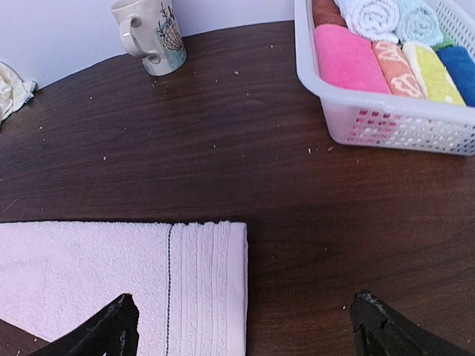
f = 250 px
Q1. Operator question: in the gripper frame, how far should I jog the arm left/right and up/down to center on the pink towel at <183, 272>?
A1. 5.3 cm left; 7.5 cm down

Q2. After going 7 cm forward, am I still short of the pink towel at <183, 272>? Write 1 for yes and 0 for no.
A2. 1

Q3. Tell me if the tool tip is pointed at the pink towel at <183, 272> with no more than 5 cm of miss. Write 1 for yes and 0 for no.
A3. 0

